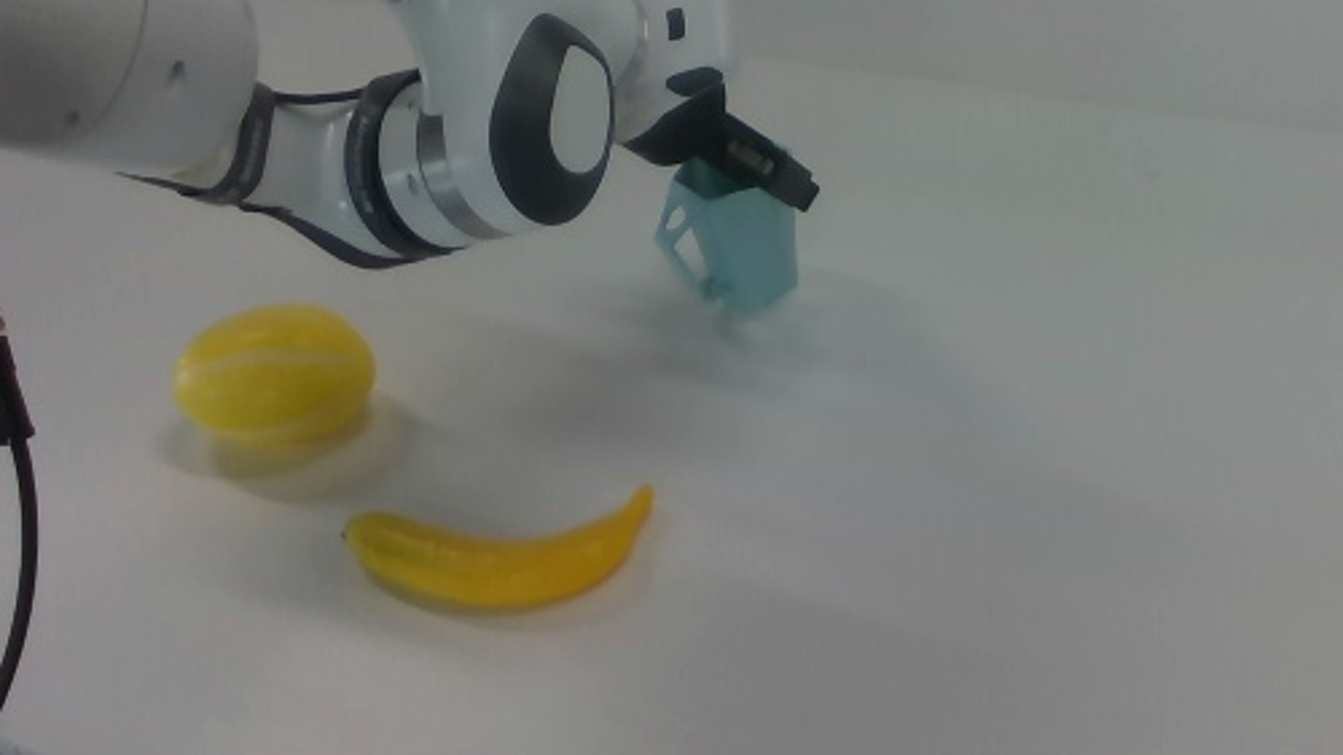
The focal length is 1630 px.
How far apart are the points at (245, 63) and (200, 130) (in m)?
0.033
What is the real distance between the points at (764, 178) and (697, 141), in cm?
4.9
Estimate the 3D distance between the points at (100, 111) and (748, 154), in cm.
44.9
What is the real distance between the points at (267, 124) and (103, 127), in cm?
19.5
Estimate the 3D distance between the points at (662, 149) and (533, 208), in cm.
16.7
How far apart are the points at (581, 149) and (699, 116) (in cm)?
15.0
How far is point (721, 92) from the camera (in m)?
1.023
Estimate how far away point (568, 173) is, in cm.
85.5
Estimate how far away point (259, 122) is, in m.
0.833
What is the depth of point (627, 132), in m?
0.973
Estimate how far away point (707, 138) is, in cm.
101.8
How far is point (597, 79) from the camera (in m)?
0.884
